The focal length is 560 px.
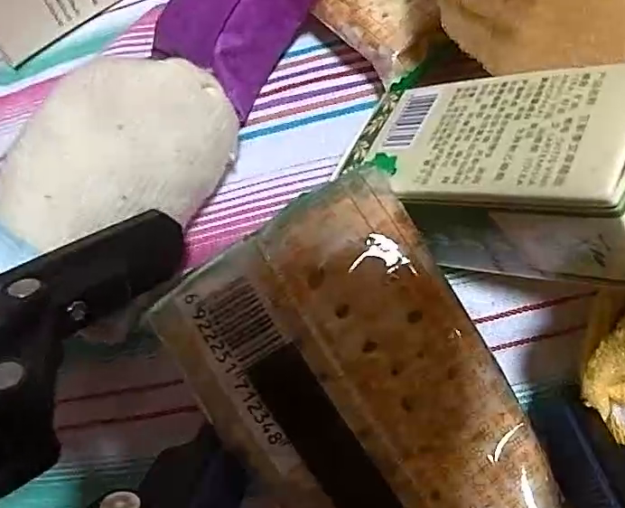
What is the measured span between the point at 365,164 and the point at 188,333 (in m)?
0.044

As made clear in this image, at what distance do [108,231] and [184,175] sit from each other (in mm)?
25

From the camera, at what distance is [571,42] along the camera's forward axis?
0.100m

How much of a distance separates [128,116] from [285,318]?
0.072m

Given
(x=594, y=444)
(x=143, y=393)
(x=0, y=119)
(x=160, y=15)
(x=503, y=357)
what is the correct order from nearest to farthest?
(x=594, y=444) → (x=503, y=357) → (x=143, y=393) → (x=160, y=15) → (x=0, y=119)

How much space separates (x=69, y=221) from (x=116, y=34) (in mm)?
115

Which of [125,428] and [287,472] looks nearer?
[287,472]

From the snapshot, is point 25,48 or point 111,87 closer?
point 111,87

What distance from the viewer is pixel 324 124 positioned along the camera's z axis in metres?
0.161

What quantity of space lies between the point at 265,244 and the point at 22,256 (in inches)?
2.85

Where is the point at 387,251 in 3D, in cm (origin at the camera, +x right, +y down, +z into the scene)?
(1.3, 0.0, 9.5)

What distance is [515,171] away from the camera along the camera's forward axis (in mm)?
86

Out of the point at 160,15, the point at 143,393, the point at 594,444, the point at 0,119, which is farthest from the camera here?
the point at 0,119

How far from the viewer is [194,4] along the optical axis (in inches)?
6.35

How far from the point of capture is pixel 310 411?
91 mm

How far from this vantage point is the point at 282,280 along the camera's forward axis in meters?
0.095

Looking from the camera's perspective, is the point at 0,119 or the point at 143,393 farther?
the point at 0,119

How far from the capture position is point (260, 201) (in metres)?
0.156

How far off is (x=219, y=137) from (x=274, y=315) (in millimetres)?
65

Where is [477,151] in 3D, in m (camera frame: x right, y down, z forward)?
(0.029, -0.018, 0.095)

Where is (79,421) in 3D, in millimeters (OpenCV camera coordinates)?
(-68, 47, 143)

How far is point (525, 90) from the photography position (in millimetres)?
94

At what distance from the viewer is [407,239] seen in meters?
0.096
